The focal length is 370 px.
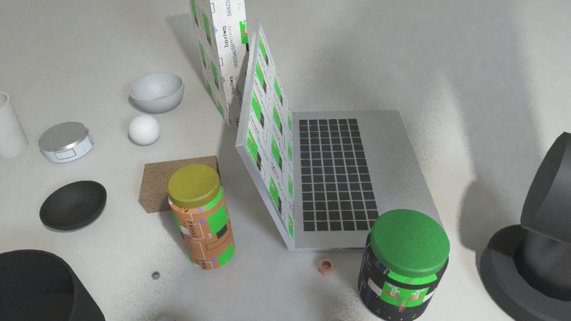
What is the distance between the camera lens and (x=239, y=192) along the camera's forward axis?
60.5cm

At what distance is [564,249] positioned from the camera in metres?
0.382

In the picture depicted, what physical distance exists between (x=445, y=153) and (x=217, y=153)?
409 millimetres

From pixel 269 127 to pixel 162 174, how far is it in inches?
7.54

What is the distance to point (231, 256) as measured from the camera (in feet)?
1.663

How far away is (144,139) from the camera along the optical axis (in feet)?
2.192

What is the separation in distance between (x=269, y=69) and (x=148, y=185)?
26.2 cm

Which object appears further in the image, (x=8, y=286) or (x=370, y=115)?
(x=370, y=115)

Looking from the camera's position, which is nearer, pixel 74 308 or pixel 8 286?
pixel 74 308

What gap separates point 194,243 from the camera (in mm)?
457

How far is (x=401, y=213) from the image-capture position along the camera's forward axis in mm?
419

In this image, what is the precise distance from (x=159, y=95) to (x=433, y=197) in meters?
0.589

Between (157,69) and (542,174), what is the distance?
2.667ft

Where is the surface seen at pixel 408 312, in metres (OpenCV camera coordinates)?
(0.138, 0.172, 0.420)

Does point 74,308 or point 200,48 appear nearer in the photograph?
point 74,308

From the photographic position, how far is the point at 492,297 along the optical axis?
459 millimetres

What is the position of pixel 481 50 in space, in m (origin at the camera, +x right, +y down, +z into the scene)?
(0.494, -0.277, 0.937)

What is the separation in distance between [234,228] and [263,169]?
154mm

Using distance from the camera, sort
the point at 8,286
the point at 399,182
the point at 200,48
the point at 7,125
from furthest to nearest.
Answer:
the point at 200,48 > the point at 7,125 > the point at 399,182 > the point at 8,286

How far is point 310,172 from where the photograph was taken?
0.616 m

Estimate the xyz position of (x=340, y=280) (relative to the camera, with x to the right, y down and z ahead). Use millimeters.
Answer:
(72, 157, 486)

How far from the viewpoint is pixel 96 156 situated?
679 millimetres

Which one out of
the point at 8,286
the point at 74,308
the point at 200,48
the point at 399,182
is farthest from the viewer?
the point at 200,48
